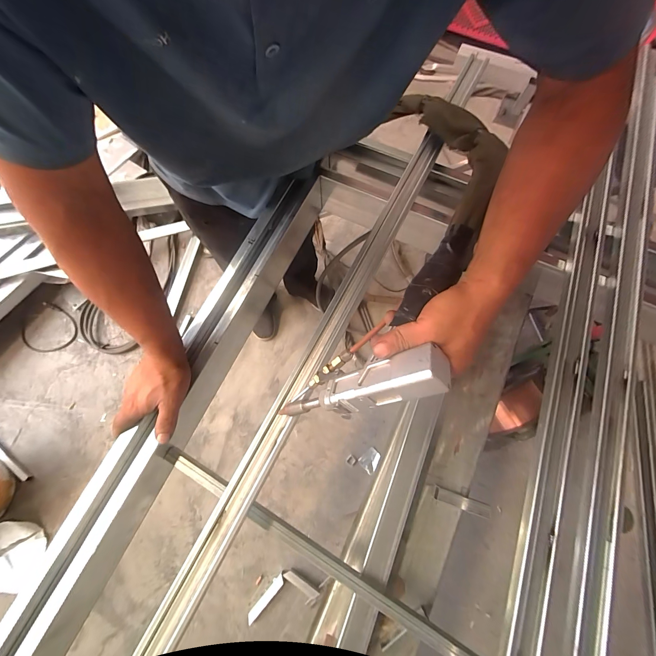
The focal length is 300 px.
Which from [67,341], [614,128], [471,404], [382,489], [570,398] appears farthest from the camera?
[67,341]

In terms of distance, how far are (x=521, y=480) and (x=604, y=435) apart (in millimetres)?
884

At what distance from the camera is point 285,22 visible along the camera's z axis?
0.661 ft

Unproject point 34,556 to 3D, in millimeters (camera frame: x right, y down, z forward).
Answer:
(-1089, 847, 1107)

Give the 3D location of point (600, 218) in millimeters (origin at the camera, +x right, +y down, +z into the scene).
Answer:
(477, -192, 523)

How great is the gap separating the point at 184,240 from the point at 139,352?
22.03 inches

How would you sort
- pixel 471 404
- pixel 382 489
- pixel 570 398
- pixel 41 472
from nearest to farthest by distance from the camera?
1. pixel 570 398
2. pixel 382 489
3. pixel 471 404
4. pixel 41 472

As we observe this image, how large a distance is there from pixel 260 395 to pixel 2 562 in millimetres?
1106

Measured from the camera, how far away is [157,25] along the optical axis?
7.42 inches

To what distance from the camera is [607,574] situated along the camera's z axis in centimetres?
36.7

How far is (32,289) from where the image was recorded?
4.372 ft

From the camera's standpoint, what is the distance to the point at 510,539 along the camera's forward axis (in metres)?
1.08

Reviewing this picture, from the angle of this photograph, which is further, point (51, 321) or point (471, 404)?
point (51, 321)

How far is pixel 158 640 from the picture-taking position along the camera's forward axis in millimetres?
361

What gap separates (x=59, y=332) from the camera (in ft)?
4.38

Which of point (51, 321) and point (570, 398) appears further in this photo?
point (51, 321)

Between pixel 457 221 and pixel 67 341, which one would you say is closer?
pixel 457 221

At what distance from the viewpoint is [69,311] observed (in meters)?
1.36

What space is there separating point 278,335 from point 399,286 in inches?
23.42

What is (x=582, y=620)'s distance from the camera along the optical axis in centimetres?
36.3

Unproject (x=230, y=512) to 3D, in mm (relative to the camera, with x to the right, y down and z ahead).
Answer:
(-130, 246, 398)

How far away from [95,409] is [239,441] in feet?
2.07

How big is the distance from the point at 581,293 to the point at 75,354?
1.76 m
